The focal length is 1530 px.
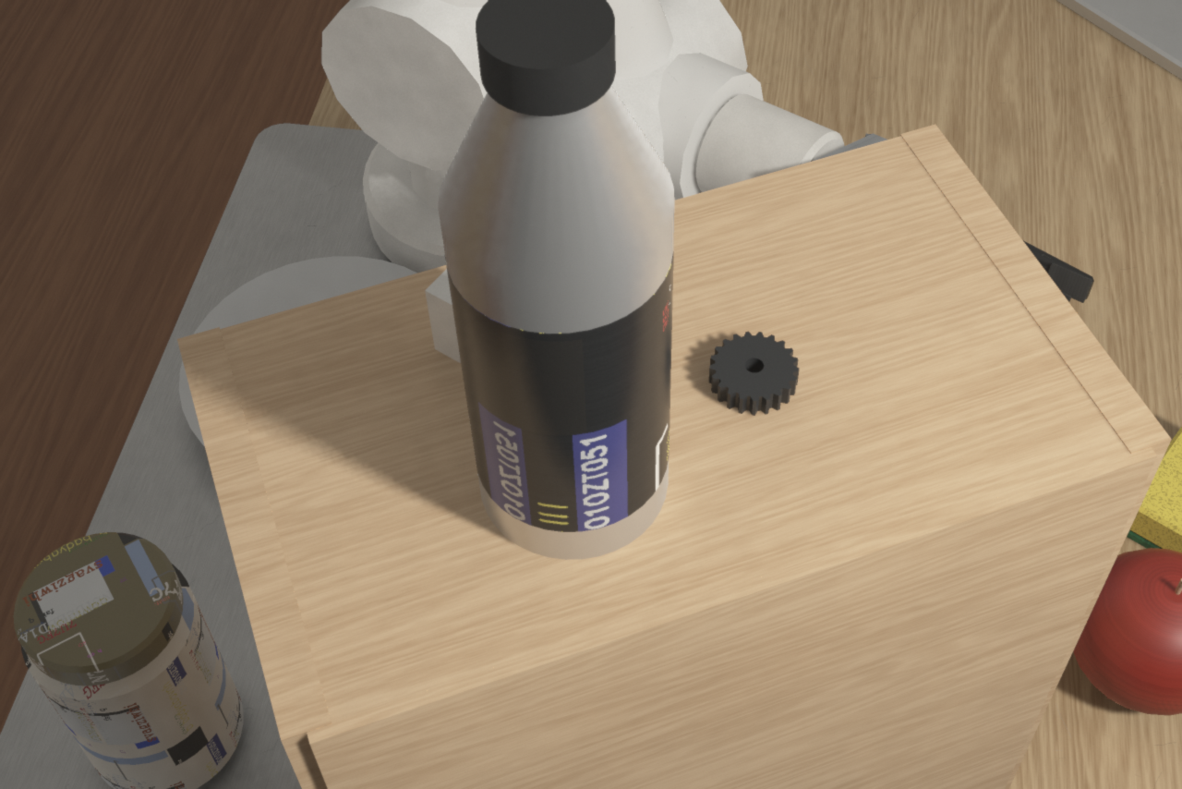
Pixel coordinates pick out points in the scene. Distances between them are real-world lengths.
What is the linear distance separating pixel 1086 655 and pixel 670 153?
334 mm

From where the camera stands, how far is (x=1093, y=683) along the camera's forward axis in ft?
2.33

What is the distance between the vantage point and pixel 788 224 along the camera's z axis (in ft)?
1.72

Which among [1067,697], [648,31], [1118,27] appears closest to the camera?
[1067,697]

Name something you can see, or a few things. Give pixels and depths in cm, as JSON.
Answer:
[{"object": "gear", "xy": [753, 373], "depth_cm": 47.6}]

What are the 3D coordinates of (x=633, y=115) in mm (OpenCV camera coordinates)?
(23, -149, 812)

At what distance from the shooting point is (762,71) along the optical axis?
1013 mm

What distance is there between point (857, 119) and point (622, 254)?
0.67 metres

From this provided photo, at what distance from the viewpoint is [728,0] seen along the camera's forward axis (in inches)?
41.70

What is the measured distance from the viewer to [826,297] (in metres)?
0.50

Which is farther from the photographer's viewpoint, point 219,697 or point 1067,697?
point 1067,697

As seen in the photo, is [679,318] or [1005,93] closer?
[679,318]

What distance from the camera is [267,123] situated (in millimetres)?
2268

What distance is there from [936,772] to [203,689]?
0.31 m

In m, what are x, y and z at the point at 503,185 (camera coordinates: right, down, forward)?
(-0.020, -0.047, 0.342)

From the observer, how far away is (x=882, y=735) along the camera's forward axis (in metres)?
0.56

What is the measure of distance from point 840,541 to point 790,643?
4.3 centimetres

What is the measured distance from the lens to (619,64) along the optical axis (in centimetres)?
81.2
